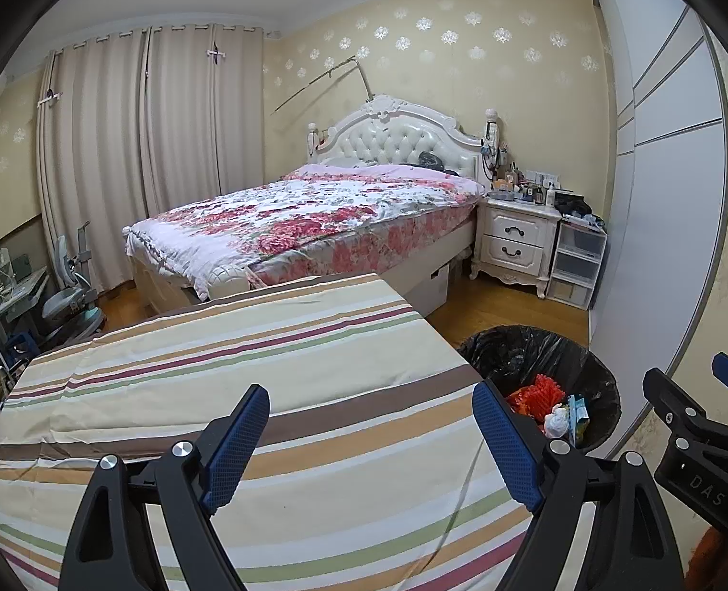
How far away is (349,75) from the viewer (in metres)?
2.240

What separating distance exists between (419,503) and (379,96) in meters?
2.693

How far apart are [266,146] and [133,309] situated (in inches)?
91.27

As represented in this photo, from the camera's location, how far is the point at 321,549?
0.138 m

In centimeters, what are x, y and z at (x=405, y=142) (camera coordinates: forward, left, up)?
(215.8, -33.1, 125.3)

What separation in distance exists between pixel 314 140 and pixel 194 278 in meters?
2.663

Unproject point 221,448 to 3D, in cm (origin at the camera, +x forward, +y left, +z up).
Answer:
(7.0, 4.2, -4.4)

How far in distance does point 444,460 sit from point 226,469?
0.183 m

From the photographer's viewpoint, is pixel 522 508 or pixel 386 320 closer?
pixel 522 508

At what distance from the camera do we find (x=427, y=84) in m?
1.896

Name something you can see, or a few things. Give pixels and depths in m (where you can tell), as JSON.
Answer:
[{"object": "striped tablecloth", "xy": [251, 362], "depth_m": 0.313}, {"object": "floral cover", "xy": [309, 218], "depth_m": 0.879}, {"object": "bin", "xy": [601, 372], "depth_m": 0.346}, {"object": "chair", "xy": [72, 295]}]

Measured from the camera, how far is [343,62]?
7.146 ft

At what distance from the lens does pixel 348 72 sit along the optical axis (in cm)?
222.7

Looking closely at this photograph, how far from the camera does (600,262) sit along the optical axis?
4.396 feet

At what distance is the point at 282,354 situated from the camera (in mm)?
323

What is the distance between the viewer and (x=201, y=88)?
2034mm

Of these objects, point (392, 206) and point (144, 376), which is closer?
point (144, 376)

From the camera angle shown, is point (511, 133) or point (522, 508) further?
point (511, 133)
